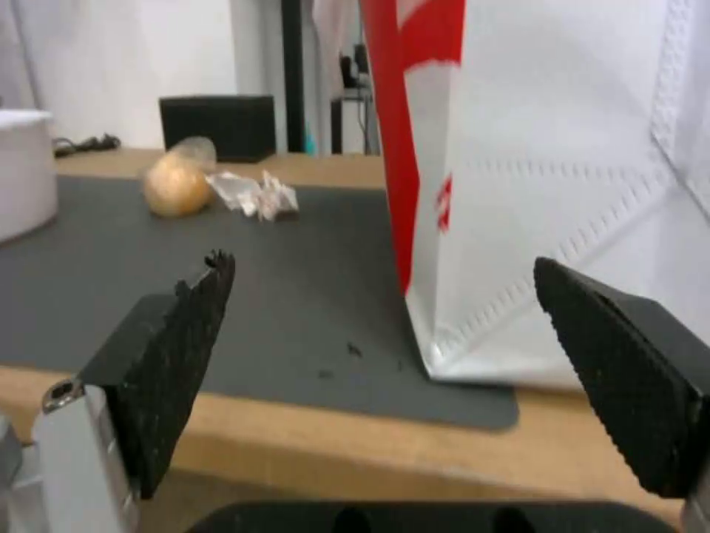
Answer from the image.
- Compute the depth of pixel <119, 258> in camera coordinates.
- 34.4cm.
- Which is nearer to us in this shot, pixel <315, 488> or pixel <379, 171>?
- Pixel <315, 488>.
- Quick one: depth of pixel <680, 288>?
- 17.1cm.
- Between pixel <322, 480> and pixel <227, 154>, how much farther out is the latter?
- 55.3cm.
